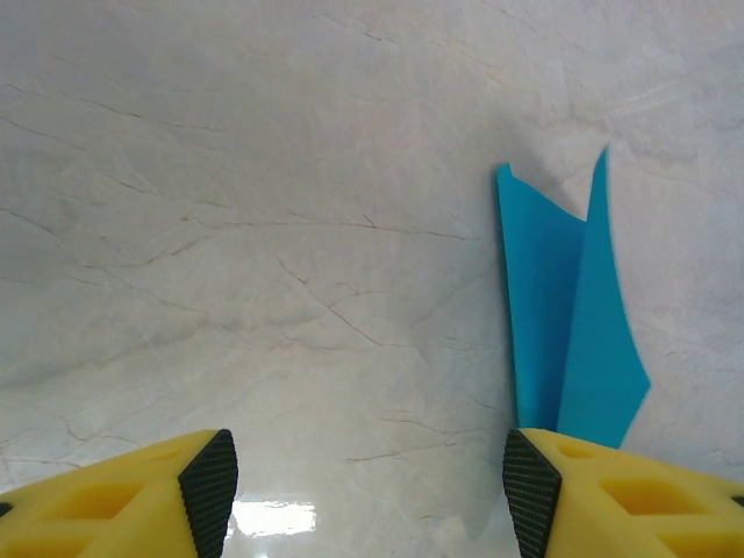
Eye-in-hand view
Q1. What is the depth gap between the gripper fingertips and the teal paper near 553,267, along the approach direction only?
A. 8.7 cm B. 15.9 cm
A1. B.

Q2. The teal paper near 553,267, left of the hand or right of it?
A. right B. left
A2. A.

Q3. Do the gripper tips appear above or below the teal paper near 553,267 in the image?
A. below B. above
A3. A.

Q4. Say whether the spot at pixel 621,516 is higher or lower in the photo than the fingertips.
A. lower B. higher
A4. A.

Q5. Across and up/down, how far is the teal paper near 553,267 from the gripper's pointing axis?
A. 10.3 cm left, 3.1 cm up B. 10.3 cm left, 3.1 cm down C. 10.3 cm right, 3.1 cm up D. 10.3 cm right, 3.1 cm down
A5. D.

